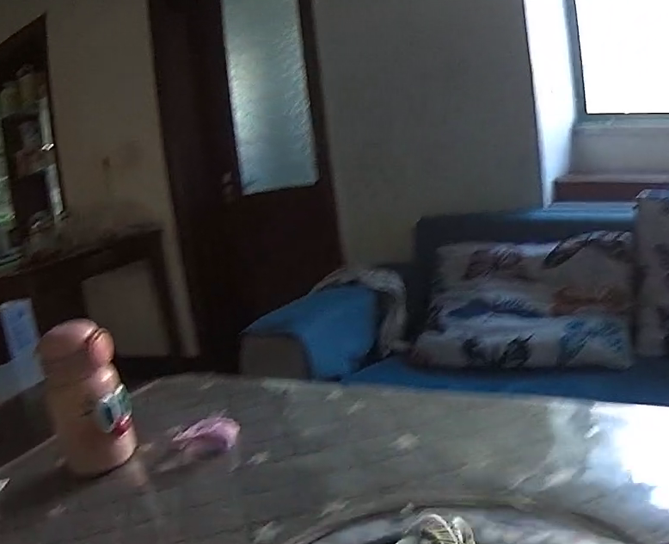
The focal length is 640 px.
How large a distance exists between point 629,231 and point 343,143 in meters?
1.086

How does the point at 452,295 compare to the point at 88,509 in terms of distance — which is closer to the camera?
the point at 88,509

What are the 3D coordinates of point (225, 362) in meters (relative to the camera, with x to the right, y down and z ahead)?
(-0.527, 0.421, 3.039)

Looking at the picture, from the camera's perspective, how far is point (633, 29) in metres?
2.406

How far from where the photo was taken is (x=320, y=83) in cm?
236.8

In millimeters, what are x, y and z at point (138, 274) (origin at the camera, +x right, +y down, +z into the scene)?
(-944, -21, 3002)

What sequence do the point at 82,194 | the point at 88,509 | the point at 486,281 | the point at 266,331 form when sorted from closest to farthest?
the point at 88,509 < the point at 266,331 < the point at 486,281 < the point at 82,194

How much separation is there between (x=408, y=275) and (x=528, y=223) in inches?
16.55

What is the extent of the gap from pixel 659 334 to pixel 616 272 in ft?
0.721

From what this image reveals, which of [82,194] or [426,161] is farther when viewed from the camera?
[82,194]

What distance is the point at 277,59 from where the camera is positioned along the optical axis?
280.6 centimetres

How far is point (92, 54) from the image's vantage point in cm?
300.0

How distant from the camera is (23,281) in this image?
2646mm

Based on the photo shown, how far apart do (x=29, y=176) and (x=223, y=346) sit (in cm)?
174.7

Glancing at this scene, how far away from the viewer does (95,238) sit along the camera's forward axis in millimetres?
3036

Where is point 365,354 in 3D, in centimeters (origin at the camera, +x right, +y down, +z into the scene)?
(8.9, 23.3, 180.6)

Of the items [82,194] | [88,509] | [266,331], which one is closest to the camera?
[88,509]

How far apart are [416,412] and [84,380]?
1.126 feet

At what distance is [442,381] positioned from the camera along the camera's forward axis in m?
1.637

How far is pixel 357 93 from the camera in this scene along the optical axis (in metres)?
2.300

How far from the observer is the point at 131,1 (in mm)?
2807

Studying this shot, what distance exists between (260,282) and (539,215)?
1438mm

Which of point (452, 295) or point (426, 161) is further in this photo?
point (426, 161)
